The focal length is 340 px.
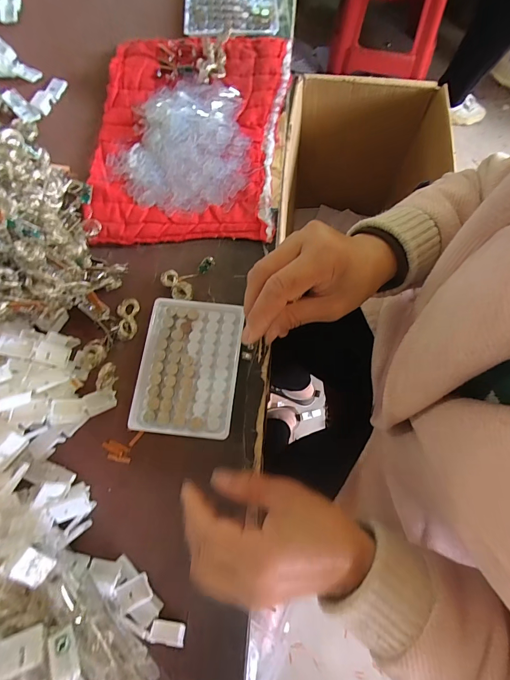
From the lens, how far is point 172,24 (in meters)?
0.524

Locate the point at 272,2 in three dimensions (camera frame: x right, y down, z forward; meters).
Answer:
(0.027, -0.489, 0.463)

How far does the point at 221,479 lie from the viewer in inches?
10.60

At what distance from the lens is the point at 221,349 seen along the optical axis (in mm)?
346

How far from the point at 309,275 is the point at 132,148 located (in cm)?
32.1

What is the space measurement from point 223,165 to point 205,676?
0.487 metres

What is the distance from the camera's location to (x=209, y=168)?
393 mm

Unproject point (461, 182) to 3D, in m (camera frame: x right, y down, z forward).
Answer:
(0.208, -0.159, 0.319)

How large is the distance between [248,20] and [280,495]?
598 mm

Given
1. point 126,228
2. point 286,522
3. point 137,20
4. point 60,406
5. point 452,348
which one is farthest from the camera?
point 137,20

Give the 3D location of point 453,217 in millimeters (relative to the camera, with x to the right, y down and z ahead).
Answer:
(184, -114, 295)

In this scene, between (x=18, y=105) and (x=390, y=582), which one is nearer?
(x=390, y=582)

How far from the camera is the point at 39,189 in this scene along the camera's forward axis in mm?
343

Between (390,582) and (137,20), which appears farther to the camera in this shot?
(137,20)

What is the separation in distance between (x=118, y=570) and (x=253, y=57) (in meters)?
0.597

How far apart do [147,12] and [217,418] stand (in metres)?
0.634

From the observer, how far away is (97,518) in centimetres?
32.6

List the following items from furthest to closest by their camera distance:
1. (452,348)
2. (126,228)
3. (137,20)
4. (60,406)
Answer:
(137,20)
(126,228)
(60,406)
(452,348)

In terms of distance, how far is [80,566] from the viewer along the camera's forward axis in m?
0.305

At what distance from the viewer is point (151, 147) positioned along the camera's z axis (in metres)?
0.402

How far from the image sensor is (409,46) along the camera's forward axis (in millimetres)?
1451

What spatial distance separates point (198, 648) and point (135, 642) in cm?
5.1

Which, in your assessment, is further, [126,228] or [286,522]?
[126,228]
